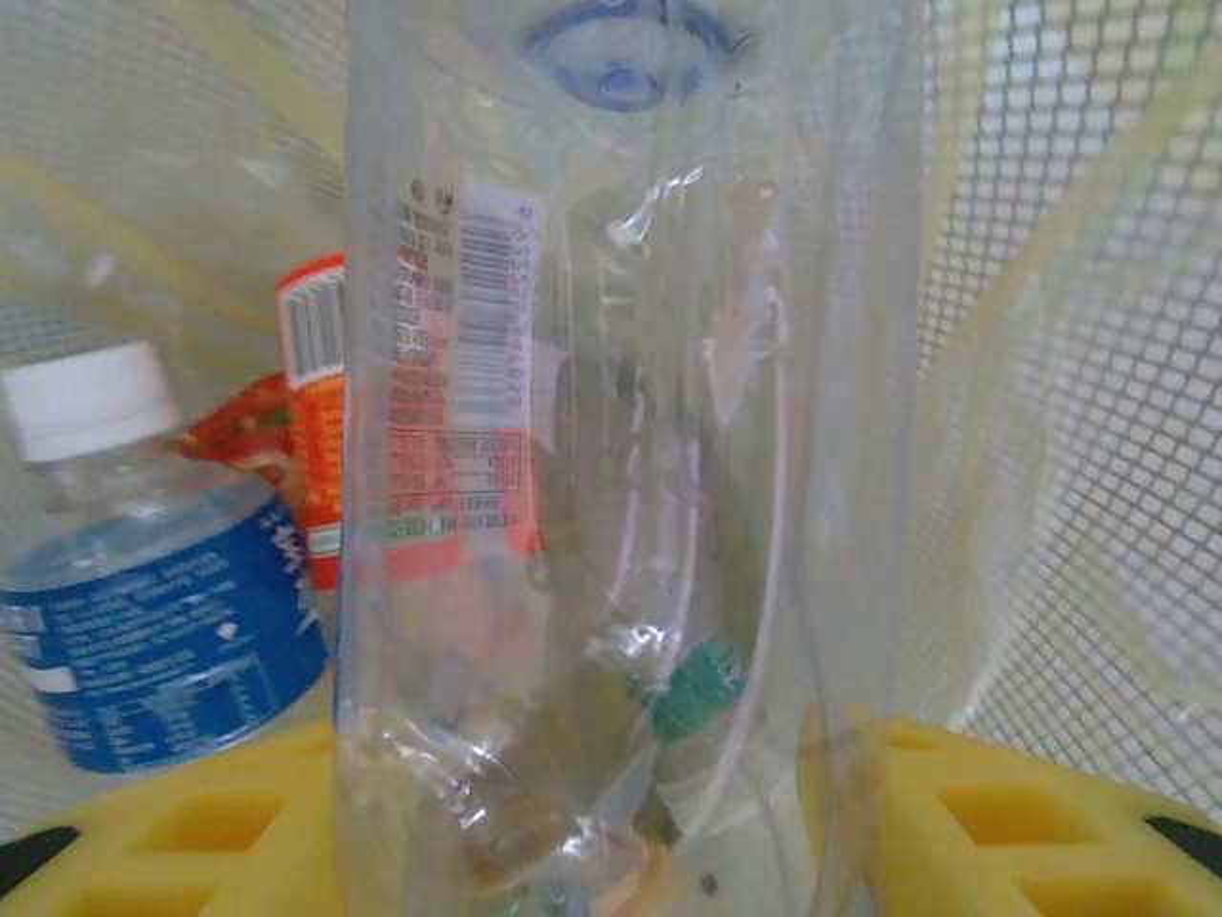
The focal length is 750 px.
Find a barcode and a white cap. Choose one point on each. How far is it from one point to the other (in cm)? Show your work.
Barcode: pixel (312, 319), depth ~ 17.1 cm
White cap: pixel (104, 400), depth ~ 15.8 cm
Gap across the image ~ 4.4 cm
Depth gap = 17.1 - 15.8 = 1.3 cm
Distance = sqrt(gap across the image**2 + depth gap**2) = sqrt(4.4**2 + 1.3**2) = 4.6 cm
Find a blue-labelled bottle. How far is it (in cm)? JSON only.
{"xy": [163, 631], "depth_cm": 15.6}
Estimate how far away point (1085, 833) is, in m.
0.06
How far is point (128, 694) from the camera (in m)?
0.15
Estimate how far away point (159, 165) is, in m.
0.14
